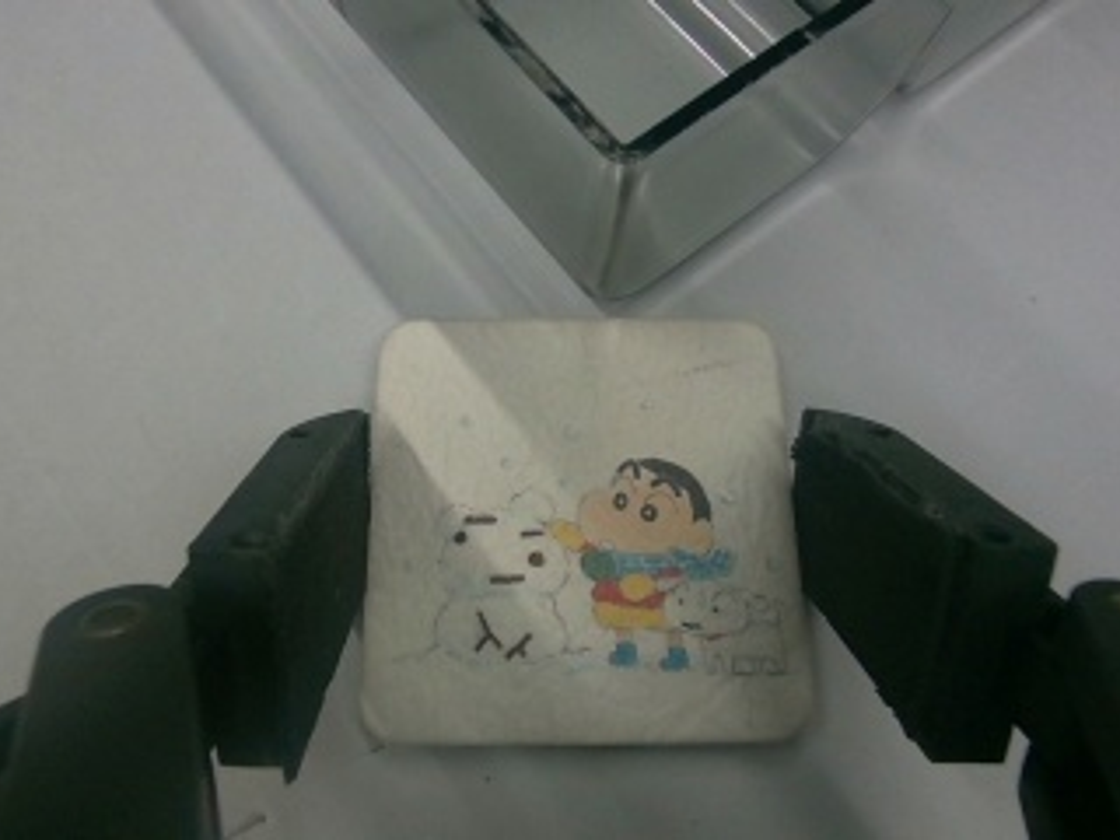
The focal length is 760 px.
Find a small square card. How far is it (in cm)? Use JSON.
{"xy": [582, 607], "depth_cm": 10.0}
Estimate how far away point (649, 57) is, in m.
0.129
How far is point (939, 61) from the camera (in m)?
0.119
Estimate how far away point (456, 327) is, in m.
0.113
